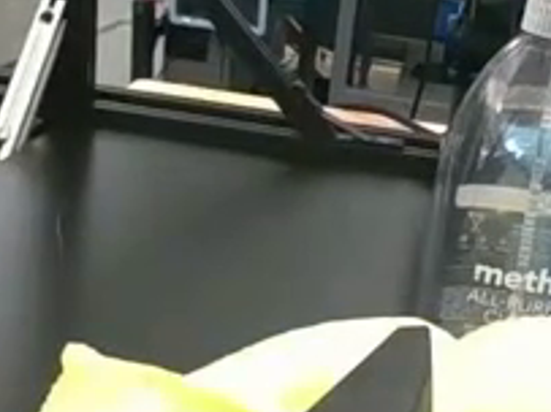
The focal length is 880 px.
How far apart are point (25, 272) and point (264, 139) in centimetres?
30.0

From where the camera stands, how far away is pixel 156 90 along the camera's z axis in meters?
0.92

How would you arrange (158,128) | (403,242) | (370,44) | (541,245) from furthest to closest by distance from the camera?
(370,44)
(158,128)
(403,242)
(541,245)

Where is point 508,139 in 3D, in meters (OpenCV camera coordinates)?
(0.085, -0.024, 0.313)

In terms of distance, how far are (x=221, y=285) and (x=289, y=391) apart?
0.36 m

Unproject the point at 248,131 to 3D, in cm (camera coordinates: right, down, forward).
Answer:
(-2.1, -6.6, 79.0)

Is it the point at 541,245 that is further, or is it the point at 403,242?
the point at 403,242

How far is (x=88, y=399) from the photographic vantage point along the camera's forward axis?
193 mm

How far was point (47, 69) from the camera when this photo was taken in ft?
2.48

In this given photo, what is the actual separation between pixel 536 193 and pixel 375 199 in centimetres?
39.7

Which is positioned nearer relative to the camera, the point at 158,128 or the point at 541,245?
the point at 541,245

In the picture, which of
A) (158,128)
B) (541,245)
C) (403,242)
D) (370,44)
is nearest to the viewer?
(541,245)

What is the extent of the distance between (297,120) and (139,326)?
1.111ft

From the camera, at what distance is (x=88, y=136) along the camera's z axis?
0.78 metres

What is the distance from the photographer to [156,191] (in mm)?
676

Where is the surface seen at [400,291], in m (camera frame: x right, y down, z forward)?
(0.080, 0.054, 0.556)

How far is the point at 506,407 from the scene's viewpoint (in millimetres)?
122

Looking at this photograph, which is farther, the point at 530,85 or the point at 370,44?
the point at 370,44

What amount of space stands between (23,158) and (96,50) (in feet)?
0.50

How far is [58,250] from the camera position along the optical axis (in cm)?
56.7

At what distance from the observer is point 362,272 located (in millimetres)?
576

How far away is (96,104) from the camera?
0.83 metres

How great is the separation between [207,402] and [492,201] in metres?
0.17
